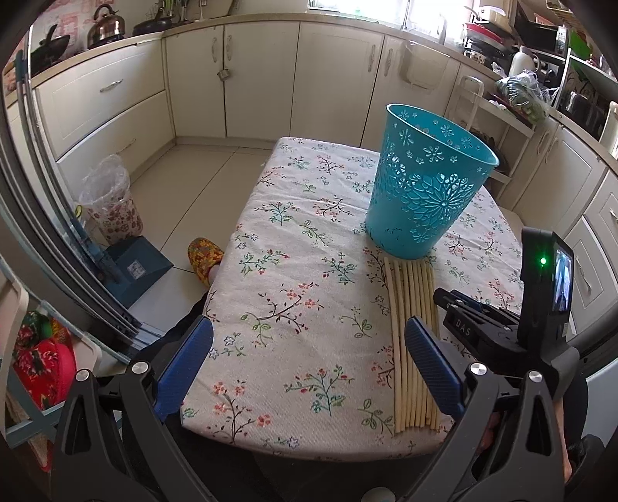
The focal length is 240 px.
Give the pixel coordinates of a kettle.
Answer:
(106,26)

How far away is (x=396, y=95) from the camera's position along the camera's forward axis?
0.871m

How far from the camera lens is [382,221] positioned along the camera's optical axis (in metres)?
0.267

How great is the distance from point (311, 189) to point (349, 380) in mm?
264

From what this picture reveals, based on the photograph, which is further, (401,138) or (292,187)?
(292,187)

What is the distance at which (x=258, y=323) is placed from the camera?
0.209 metres

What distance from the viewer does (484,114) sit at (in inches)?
29.85

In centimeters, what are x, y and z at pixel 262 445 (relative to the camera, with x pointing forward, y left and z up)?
(13.8, 3.5, -15.3)

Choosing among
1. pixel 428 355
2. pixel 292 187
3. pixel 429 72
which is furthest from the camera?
pixel 429 72

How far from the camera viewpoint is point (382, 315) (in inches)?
9.04

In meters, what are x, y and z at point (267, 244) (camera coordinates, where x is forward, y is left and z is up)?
(0.271, 0.046, 0.008)

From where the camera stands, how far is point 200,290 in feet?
2.265

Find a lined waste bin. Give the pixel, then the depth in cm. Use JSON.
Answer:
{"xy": [110, 200], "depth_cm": 58.0}

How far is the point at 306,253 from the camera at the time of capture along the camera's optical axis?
0.886ft

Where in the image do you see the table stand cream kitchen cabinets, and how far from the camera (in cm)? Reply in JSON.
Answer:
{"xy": [262, 77], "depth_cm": 90.0}

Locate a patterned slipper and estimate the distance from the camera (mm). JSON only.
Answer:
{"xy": [204, 259], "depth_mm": 626}

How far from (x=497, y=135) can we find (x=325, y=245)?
1.235m

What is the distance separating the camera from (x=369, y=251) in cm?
28.5

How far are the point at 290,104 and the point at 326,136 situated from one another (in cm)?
25.1

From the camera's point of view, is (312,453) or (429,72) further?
(429,72)

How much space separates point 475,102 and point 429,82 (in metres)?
0.216
